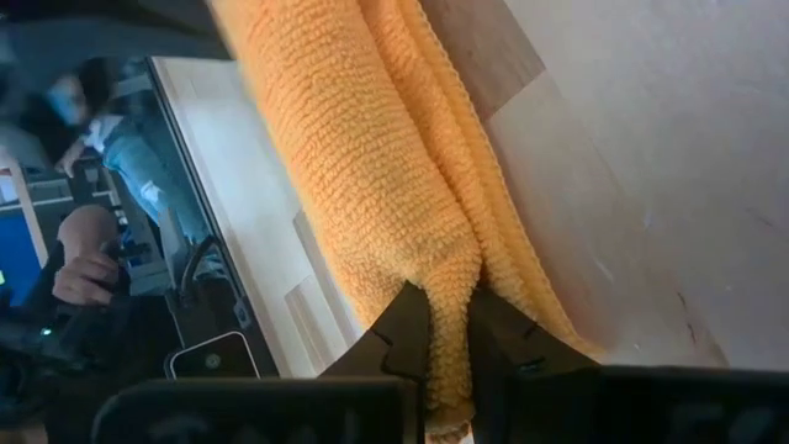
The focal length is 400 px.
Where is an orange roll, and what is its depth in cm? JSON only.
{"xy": [450, 323], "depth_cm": 8.9}
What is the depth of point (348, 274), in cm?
10.6
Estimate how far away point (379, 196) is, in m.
0.098
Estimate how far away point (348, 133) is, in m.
0.100
